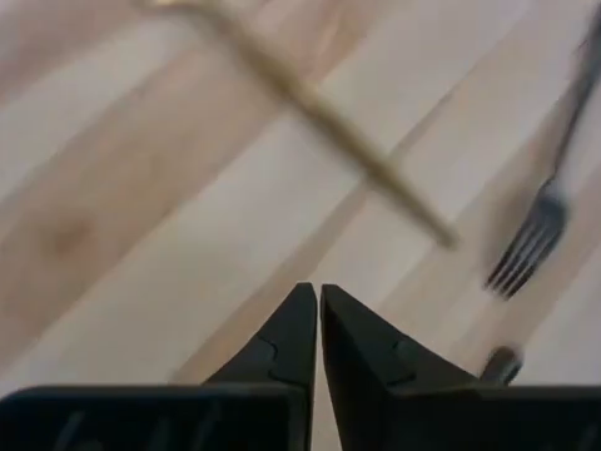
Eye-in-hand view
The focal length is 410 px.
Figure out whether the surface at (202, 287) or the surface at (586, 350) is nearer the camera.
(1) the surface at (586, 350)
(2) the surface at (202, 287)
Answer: 2
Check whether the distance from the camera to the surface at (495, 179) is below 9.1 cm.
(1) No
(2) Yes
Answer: 1
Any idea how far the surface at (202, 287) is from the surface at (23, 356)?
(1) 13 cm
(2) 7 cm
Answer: 2
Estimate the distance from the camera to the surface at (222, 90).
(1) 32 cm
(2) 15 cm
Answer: 2
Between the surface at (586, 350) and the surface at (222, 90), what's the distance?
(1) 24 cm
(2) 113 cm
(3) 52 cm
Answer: 1
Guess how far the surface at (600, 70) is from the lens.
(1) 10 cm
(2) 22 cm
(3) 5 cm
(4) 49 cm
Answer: 2
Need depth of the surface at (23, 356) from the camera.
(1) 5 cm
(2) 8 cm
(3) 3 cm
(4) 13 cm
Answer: 4
